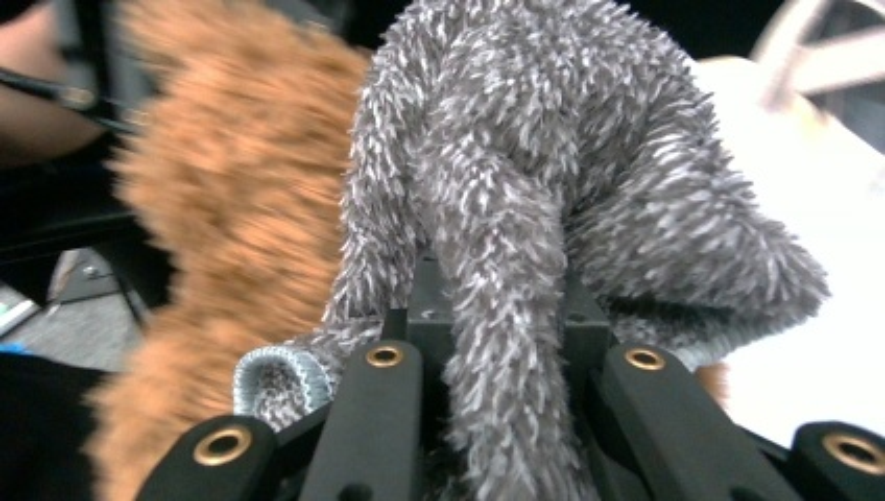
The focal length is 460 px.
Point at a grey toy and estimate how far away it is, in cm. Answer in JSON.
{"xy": [541, 161], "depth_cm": 8.3}
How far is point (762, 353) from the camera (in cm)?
28.0
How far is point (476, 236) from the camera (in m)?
0.076
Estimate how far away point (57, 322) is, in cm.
120.7
